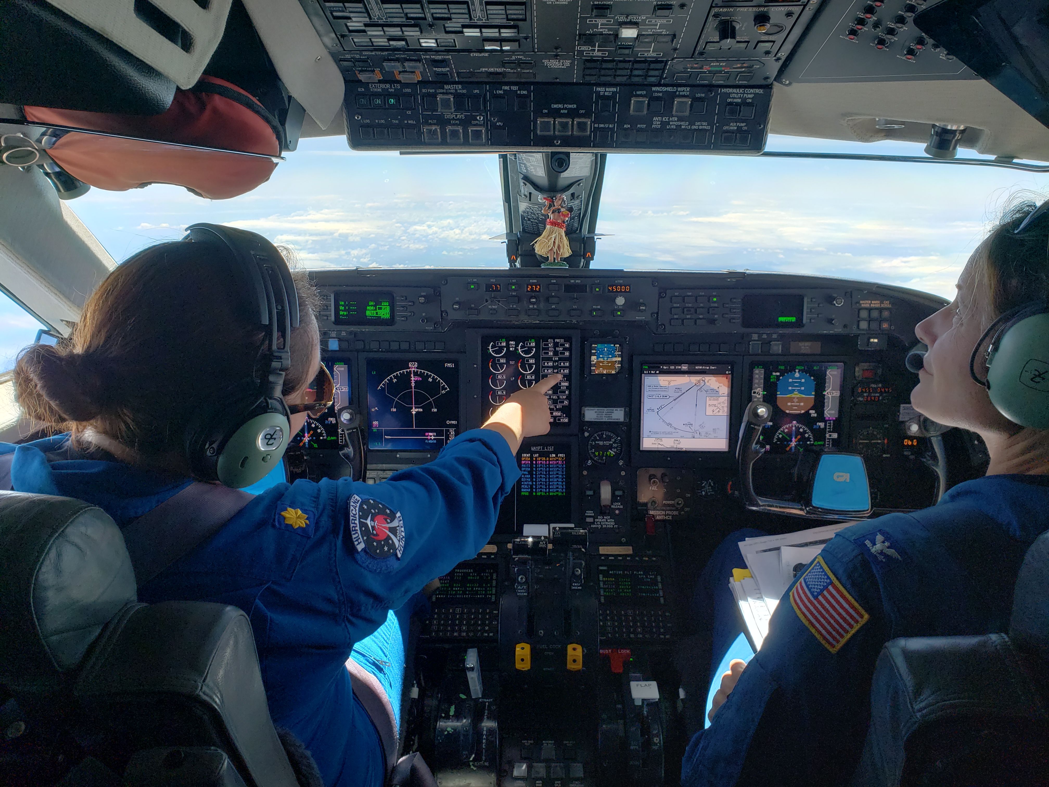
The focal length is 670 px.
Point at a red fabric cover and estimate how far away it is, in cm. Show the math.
Position in the image: (165, 158)
Edge pixels: (26, 119), (278, 148)
Size in the image = √((278 - 26)² + (148 - 119)²) = 254 px
True size ≈ 28.9 cm
Depth = focal length × true size / size in the image = 670 × 28.9 / 254 = 76.2 cm
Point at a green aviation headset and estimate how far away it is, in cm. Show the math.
Position in the image: (254, 398)
Edge pixels: (239, 488), (260, 236)
Size in the image = √((260 - 239)² + (488 - 236)²) = 253 px
True size ≈ 22.0 cm
Depth = focal length × true size / size in the image = 670 × 22.0 / 253 = 58.3 cm
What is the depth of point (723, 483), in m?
1.33
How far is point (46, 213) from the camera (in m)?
1.20
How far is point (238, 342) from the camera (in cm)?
57.5
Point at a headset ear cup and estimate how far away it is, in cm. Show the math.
Position in the image: (238, 440)
Edge pixels: (190, 465), (286, 414)
Size in the image = √((286 - 190)² + (465 - 414)²) = 109 px
True size ≈ 9.3 cm
Depth = focal length × true size / size in the image = 670 × 9.3 / 109 = 57.2 cm
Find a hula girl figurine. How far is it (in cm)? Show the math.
Position in the image: (554, 232)
Edge pixels: (553, 265), (558, 194)
Size in the image = √((558 - 553)² + (265 - 194)²) = 71 px
True size ≈ 15.0 cm
Depth = focal length × true size / size in the image = 670 × 15.0 / 71 = 141.5 cm
